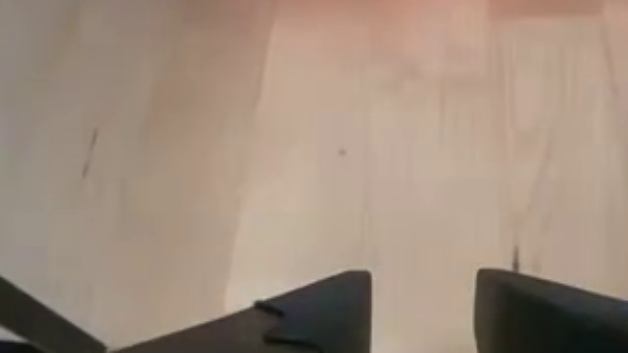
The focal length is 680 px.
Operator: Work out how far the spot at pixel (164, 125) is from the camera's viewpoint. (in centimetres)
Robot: 29.9
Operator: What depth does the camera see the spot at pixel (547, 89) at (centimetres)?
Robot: 28.9
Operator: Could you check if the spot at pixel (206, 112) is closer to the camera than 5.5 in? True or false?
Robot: False
